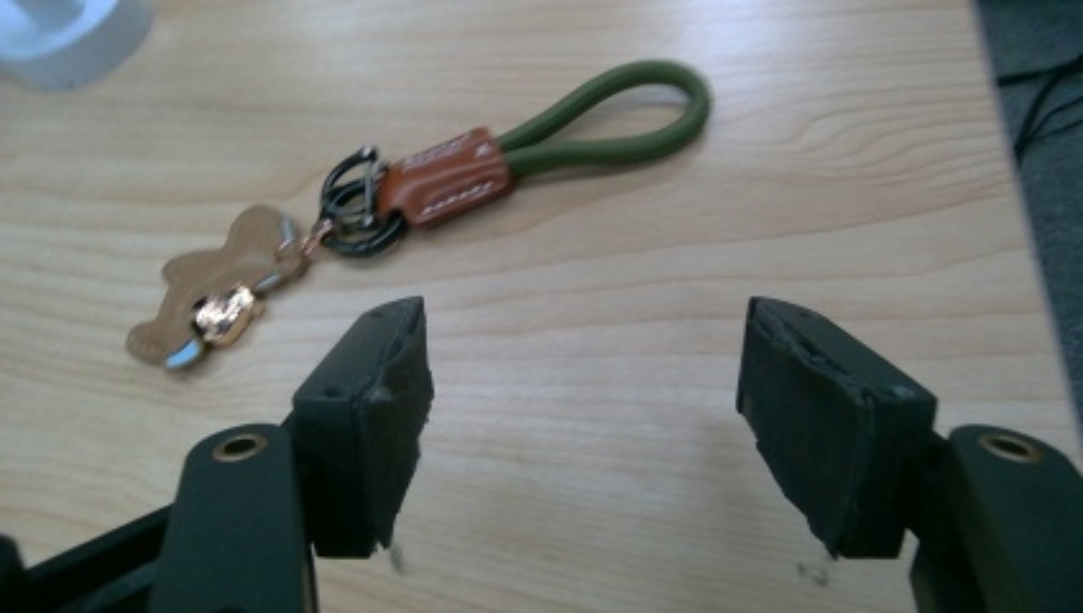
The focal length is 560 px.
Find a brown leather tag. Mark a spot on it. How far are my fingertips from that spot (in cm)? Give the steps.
Where the fingertips would meet: pixel (584, 338), depth ≈ 11.2 cm
Brown leather tag: pixel (438, 185), depth ≈ 15.8 cm
Ahead = object depth − fingertip depth = 15.8 − 11.2 = 4.6 cm
Right of the fingertips ≈ -3.8 cm
Down from the fingertips ≈ -4.1 cm
Distance = √(ahead² + right² + down²) = √(4.6² + (-3.8)² + (-4.1)²) = 7.2 cm
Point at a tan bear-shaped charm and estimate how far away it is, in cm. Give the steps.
Location: (220, 279)
Edge pixels: (144, 359), (284, 218)
Size in the image = √((284 − 144)² + (359 − 218)²) = 199 px
True size ≈ 5.6 cm
Depth = focal length × true size / size in the image = 560 × 5.6 / 199 = 15.8 cm
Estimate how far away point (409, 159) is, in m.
0.165
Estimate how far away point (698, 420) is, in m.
0.128
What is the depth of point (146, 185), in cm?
19.3
